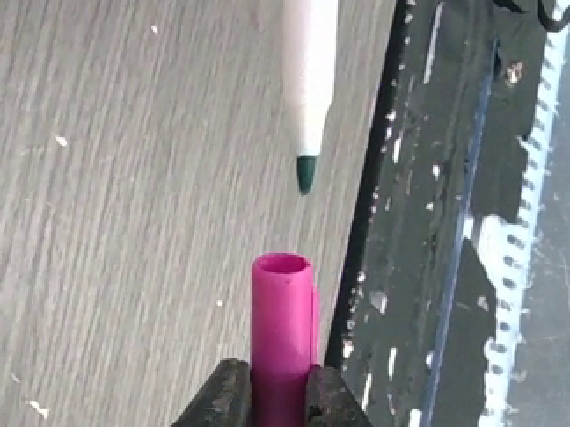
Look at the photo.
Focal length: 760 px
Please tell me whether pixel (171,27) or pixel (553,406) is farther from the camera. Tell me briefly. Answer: My answer is pixel (553,406).
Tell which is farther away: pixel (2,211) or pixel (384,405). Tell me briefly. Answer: That would be pixel (384,405).
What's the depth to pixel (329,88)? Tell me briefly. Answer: That's 122 mm.
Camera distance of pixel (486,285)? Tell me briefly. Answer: I'd estimate 372 mm.
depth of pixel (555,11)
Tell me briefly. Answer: 417 mm from the camera.
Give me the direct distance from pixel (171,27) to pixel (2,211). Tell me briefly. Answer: They're about 83 mm apart.
